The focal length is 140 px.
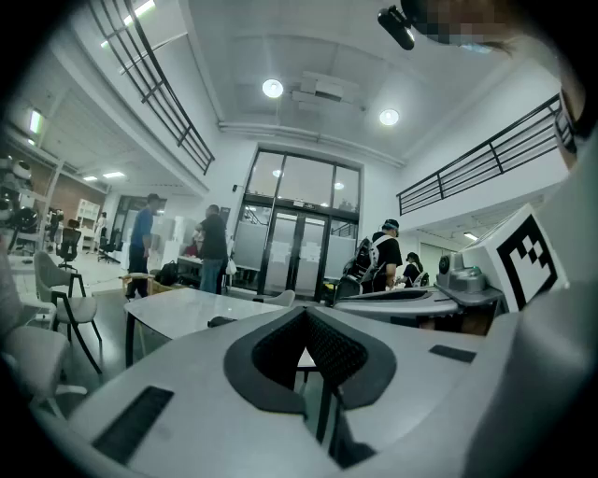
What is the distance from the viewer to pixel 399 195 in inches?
150.84

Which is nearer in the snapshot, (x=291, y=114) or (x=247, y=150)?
(x=291, y=114)

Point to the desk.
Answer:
(173, 307)

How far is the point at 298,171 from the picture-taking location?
4075 millimetres

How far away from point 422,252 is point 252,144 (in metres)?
6.265

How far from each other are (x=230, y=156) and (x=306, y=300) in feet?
15.121

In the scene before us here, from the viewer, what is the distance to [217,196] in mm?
3338

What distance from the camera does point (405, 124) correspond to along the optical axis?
2.563m

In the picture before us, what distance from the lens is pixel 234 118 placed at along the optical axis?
3.278m

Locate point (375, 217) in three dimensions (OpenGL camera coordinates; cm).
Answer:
(208.3, 61.1, -374.8)

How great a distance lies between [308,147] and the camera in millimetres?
3846

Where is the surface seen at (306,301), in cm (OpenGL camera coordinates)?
(10.3, -165.3, -353.0)

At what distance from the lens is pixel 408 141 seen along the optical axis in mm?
3015

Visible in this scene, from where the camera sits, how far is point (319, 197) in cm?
401.1

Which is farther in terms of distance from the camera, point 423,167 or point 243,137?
point 243,137

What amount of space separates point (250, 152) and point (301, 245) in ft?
10.090

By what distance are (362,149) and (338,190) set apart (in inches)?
59.31

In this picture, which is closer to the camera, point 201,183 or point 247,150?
point 201,183
